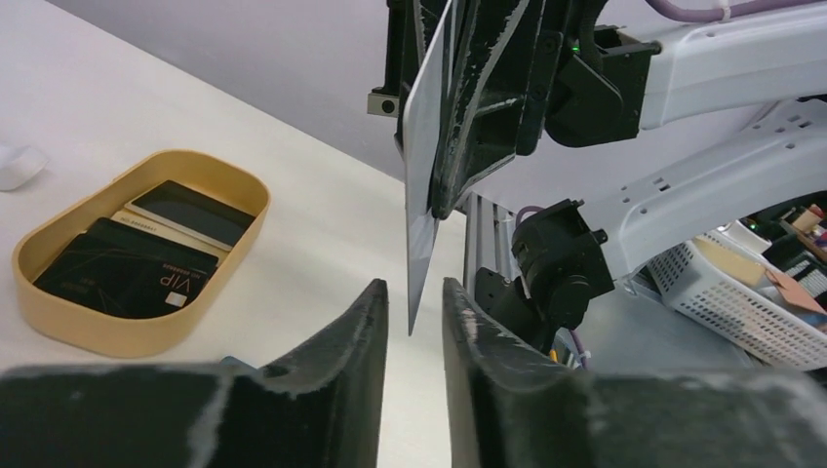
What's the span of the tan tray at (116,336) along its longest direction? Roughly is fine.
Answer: 19 cm
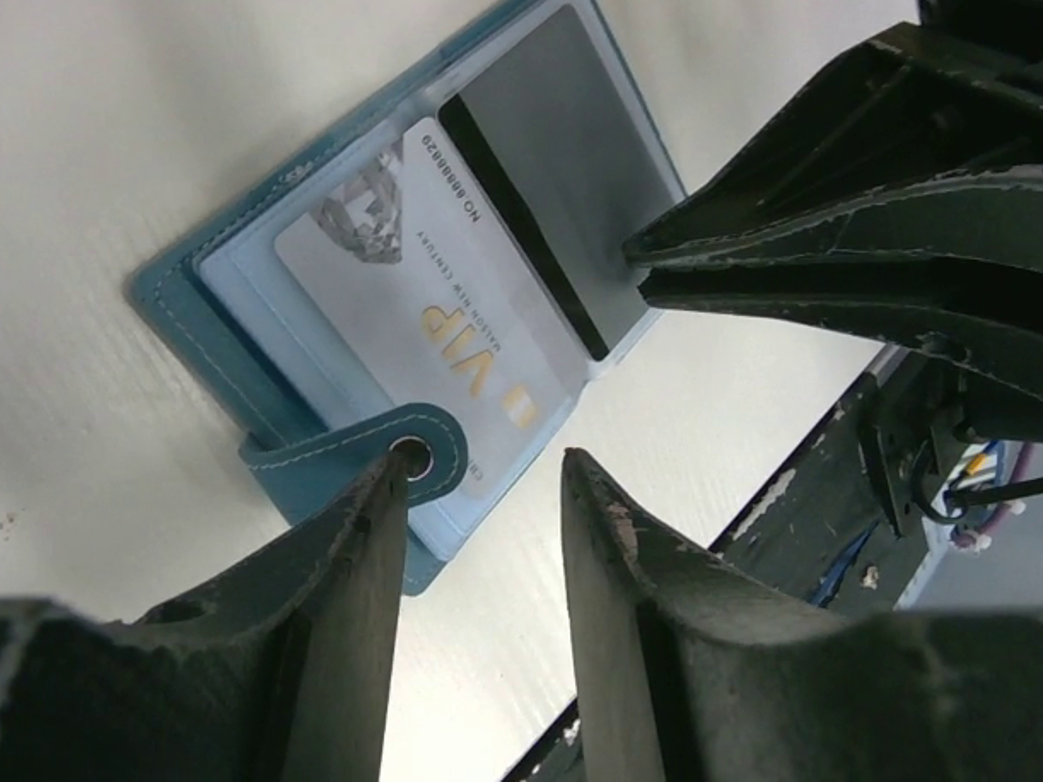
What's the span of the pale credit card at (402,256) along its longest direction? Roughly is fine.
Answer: 8 cm
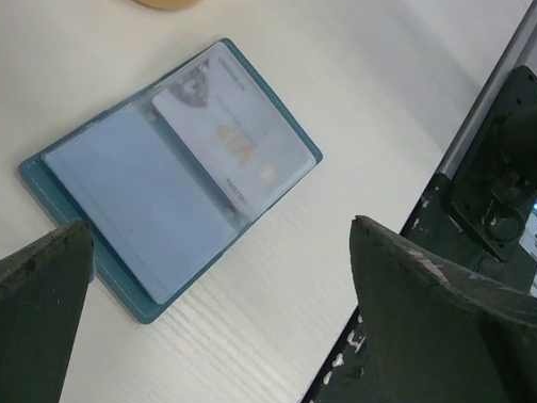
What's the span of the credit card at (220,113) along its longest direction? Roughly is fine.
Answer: 9 cm
